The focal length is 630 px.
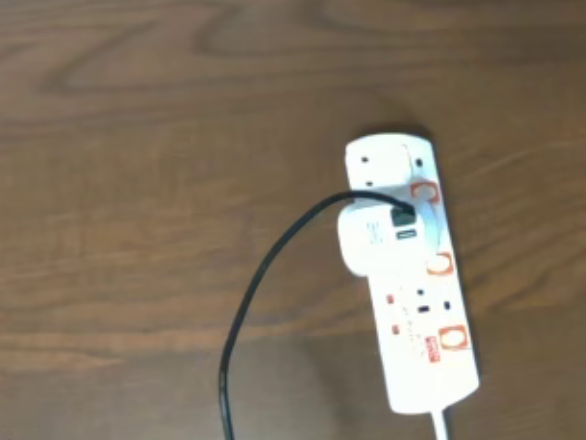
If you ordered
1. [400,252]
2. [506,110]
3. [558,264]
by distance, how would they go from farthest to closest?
1. [506,110]
2. [558,264]
3. [400,252]

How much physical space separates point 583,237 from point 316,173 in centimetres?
21.3

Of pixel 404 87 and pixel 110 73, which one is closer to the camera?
pixel 404 87

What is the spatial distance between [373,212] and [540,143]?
0.16 m

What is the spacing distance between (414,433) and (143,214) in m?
0.28

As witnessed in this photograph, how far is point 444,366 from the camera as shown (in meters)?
0.44

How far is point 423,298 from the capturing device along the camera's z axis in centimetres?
44.7

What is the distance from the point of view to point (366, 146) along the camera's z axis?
1.556ft

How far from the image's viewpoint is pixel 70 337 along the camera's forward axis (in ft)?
1.65

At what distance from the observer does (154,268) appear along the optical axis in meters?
0.51

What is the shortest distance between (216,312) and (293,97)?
188 mm

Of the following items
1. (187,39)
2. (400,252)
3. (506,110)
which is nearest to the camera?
(400,252)

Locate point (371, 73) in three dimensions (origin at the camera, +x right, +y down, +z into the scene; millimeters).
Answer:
(66, -120, 520)

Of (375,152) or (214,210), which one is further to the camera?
(214,210)

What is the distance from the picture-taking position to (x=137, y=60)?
54.9 centimetres

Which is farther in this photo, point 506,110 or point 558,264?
point 506,110

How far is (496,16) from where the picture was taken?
0.52 metres

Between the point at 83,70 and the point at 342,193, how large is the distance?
0.835 feet

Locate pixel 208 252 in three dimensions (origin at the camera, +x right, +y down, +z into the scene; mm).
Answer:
(-68, 27, 503)

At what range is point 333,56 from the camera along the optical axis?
1.732 ft

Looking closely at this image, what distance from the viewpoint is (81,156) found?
536 mm

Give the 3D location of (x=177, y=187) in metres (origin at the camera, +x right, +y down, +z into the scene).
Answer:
(-0.095, -0.026, 0.519)

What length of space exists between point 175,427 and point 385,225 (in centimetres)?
22.4
